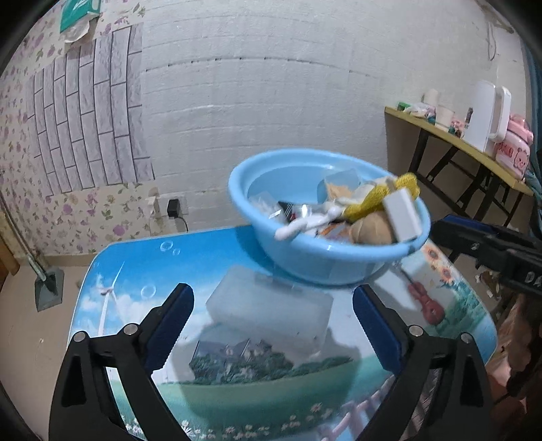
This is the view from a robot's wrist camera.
From the camera, how far is point (277, 151)? [millimetres] Along the camera's viewing axis, point (277, 151) is 322 millimetres out.
Distance of point (365, 282) from the lens? [millimetres] Point (365, 282) appears at a camera distance of 241 millimetres.
How far away from the viewer does point (156, 125) sit? [millimetres] The distance from the camera to point (156, 125) comes out to 548 millimetres.
